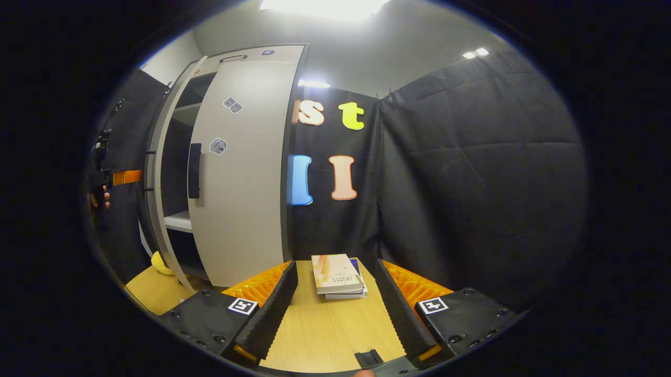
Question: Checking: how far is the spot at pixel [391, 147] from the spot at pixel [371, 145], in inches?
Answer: 5.7 in

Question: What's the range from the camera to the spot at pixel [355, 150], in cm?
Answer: 101.2 cm

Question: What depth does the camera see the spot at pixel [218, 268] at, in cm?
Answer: 36.6 cm

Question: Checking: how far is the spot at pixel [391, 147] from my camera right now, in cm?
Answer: 96.8 cm

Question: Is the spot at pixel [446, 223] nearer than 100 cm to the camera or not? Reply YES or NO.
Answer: YES

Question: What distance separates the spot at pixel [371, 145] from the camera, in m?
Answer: 1.057 m

